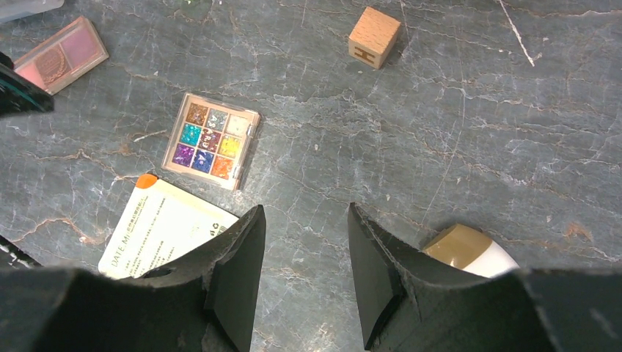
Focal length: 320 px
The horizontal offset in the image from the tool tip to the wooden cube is 2.0 inches to the right.
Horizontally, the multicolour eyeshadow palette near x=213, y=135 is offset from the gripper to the left.
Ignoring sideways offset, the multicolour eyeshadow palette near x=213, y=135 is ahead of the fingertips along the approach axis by 4.8 inches.
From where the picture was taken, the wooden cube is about 9.5 inches away.
